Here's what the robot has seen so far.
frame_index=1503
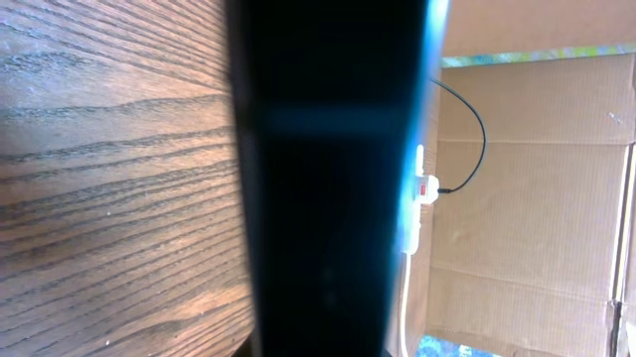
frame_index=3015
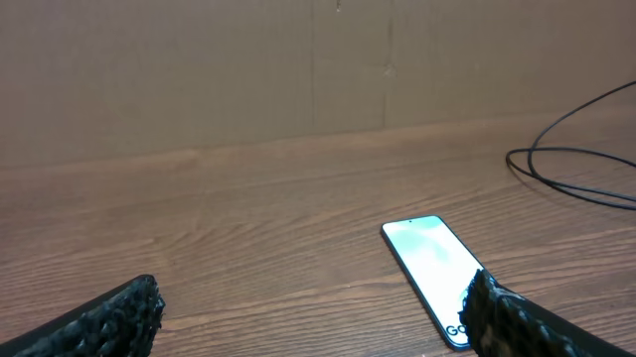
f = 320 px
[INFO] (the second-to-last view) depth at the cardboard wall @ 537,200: 33.1 in
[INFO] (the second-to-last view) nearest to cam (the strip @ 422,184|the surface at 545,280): the strip @ 422,184
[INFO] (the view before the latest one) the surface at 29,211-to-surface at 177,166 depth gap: 2.1 in
